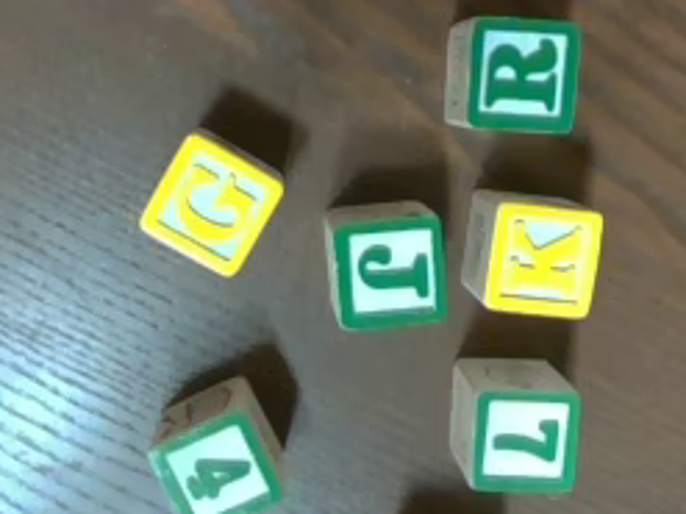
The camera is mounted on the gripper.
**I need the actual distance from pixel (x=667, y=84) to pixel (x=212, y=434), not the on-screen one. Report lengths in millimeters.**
172 millimeters

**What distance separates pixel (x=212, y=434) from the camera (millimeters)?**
255 millimeters

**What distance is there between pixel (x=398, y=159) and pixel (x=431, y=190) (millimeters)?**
14 millimeters

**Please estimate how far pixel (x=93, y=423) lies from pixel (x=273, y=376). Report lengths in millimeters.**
58 millimeters

